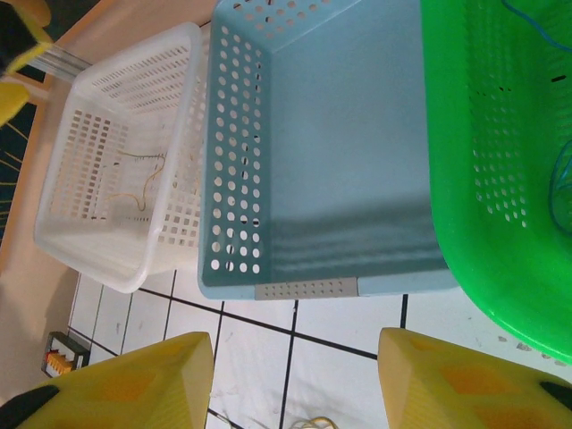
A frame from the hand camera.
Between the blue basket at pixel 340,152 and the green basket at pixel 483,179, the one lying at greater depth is the blue basket.
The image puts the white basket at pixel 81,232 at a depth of 54 cm.
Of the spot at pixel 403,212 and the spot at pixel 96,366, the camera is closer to the spot at pixel 96,366.
